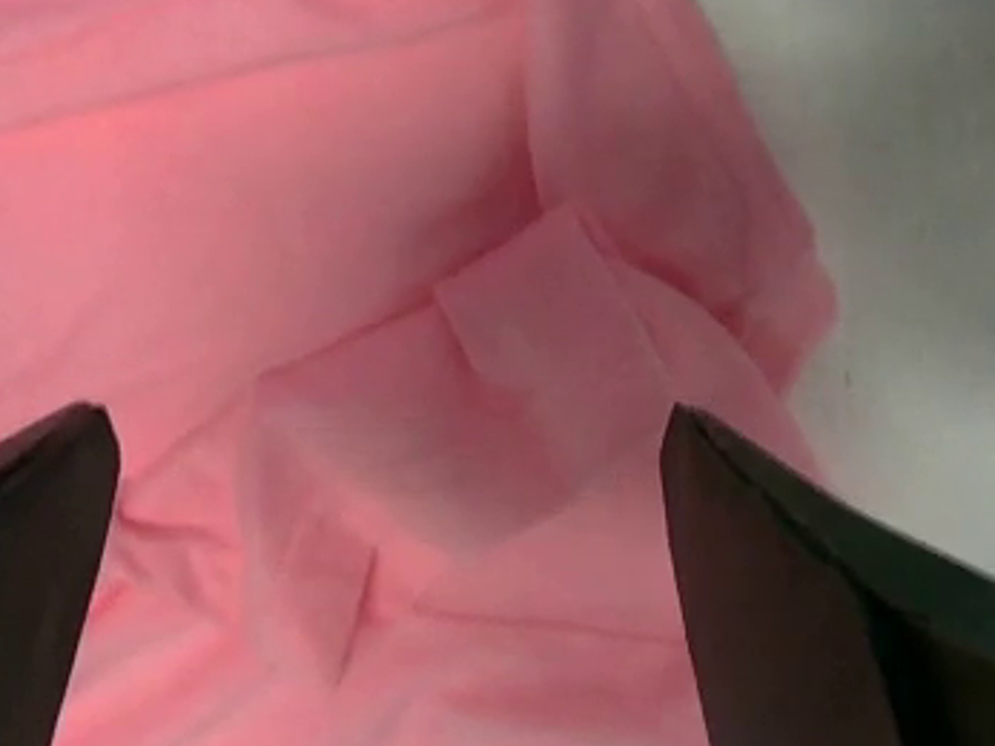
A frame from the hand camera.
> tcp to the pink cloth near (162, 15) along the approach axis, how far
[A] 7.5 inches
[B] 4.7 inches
[B]
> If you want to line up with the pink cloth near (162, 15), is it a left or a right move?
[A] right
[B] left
[B]
